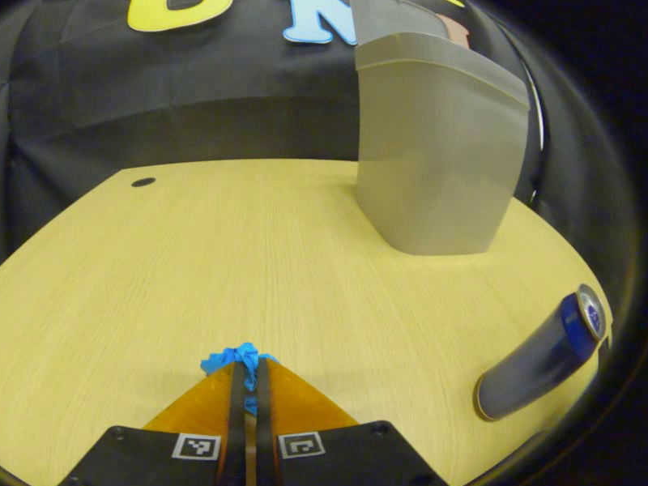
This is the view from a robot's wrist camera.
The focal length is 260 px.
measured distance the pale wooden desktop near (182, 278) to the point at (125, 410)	0.155 m
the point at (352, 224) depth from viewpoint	0.362 m
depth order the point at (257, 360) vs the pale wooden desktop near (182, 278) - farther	The pale wooden desktop near (182, 278)
